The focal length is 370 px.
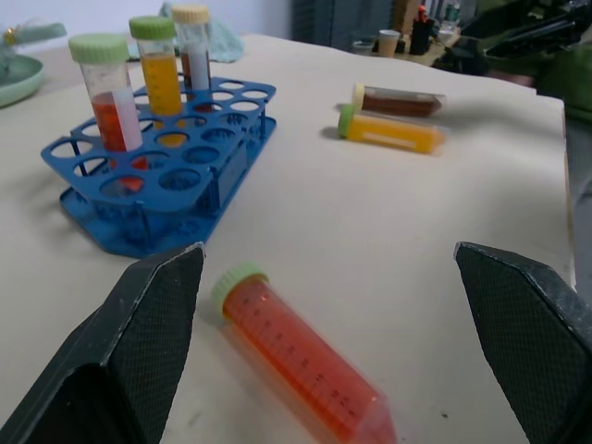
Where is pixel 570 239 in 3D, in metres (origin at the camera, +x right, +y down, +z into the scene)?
(0.215, 0.011, 0.283)

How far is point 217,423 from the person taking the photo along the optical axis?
0.160m

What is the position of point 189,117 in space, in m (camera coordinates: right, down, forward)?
(-0.096, -0.096, 0.328)

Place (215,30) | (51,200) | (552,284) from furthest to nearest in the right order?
(215,30) > (51,200) > (552,284)

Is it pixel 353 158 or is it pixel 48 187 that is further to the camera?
pixel 353 158

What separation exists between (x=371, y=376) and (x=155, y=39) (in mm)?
284

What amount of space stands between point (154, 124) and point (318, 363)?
255 mm

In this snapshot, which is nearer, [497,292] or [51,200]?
[497,292]

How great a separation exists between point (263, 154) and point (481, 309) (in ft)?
0.992

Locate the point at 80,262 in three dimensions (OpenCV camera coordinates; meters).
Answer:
(-0.141, 0.025, 0.237)

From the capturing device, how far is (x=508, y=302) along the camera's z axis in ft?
0.249

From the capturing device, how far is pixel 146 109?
1.090 ft

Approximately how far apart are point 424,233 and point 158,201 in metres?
0.189

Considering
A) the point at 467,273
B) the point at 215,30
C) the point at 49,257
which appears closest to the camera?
the point at 467,273

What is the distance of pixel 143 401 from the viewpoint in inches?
2.53

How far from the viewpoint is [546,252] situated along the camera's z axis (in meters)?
0.266

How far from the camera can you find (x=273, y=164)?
1.155 feet

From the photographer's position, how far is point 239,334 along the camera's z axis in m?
0.196

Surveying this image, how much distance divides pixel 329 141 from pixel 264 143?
0.235 ft

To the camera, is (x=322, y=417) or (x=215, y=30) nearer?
(x=322, y=417)

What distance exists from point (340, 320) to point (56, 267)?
0.183 metres

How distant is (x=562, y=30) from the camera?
0.343 metres

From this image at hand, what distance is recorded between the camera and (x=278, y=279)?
0.751ft
